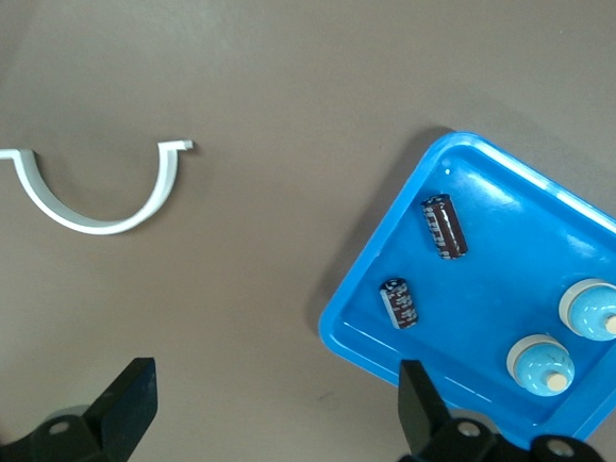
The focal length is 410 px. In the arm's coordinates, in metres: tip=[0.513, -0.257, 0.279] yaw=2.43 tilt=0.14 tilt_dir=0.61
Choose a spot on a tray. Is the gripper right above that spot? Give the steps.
Tray: at (352, 329)
Where the gripper would land: (302, 224)
Error right in the image ≈ 0.054 m
Error up in the image ≈ -0.119 m
Image right, in the arm's axes = (cos(yaw), sin(yaw)) = (cos(2.43), sin(2.43)) = (-0.757, 0.653)
Image up, in the arm's axes = (-sin(yaw), cos(yaw)) = (-0.653, -0.757)
Move = error right · image right + error up · image up = 0.054 · (-0.757, 0.653) + (-0.119) · (-0.653, -0.757) = (0.037, 0.125) m
Target = tip + move = (0.513, -0.257) + (0.037, 0.125) = (0.550, -0.132) m
Length of the move = √(0.037² + 0.125²) = 0.130 m
Lined up (within 0.02 m)? 0.130 ≥ 0.02, so no
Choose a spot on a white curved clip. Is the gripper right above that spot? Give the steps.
White curved clip: at (96, 226)
Where the gripper would land: (302, 224)
Error right in the image ≈ -0.218 m
Error up in the image ≈ 0.005 m
Image right, in the arm's axes = (cos(yaw), sin(yaw)) = (cos(2.43), sin(2.43)) = (-0.757, 0.653)
Image up, in the arm's axes = (-sin(yaw), cos(yaw)) = (-0.653, -0.757)
Move = error right · image right + error up · image up = -0.218 · (-0.757, 0.653) + 0.005 · (-0.653, -0.757) = (0.162, -0.146) m
Target = tip + move = (0.513, -0.257) + (0.162, -0.146) = (0.675, -0.403) m
Length of the move = √(0.162² + (-0.146)²) = 0.218 m
Lined up (within 0.02 m)? 0.218 ≥ 0.02, so no
